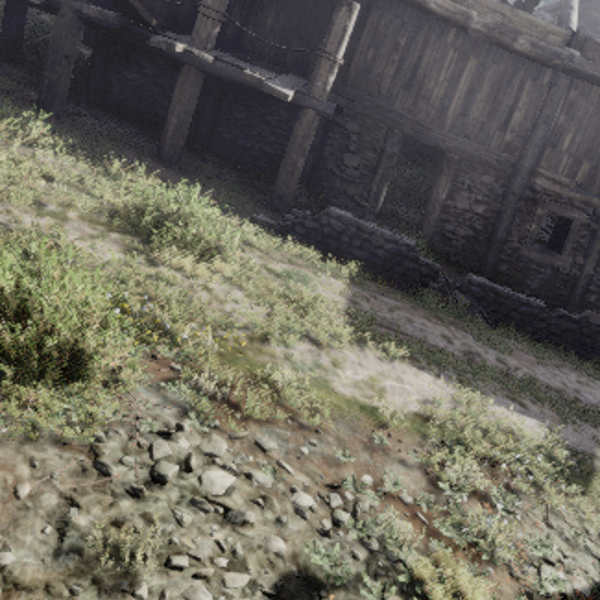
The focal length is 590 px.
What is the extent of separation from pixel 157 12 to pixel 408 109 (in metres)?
5.81

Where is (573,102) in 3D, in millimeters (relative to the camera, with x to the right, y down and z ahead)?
(6336, -4548, 13093)

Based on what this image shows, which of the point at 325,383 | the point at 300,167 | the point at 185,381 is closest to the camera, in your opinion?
the point at 185,381

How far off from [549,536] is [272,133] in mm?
11197

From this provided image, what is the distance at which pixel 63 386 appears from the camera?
203 inches

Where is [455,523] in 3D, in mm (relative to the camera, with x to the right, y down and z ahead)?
(1449, 2076, 5205)

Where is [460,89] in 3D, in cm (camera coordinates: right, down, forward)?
(373, -478, 1338)

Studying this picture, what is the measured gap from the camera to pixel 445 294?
11.2m

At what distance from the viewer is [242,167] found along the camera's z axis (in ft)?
47.7

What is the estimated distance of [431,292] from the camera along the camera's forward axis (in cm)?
1014

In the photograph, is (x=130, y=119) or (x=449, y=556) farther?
(x=130, y=119)

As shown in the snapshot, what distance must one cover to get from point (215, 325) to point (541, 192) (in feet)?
32.9

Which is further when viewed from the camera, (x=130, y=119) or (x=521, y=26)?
(x=130, y=119)

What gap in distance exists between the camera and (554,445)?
7.06m

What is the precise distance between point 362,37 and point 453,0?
82.9 inches

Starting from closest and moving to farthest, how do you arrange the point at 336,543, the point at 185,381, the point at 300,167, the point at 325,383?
the point at 336,543 < the point at 185,381 < the point at 325,383 < the point at 300,167

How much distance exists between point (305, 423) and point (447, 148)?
9.77 m

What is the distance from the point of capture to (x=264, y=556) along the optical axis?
4.23 metres

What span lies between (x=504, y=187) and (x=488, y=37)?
3.29 m

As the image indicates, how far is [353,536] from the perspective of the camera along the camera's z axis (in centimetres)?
468

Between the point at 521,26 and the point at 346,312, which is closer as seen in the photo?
the point at 346,312

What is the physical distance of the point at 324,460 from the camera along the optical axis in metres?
5.47

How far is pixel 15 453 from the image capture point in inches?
174
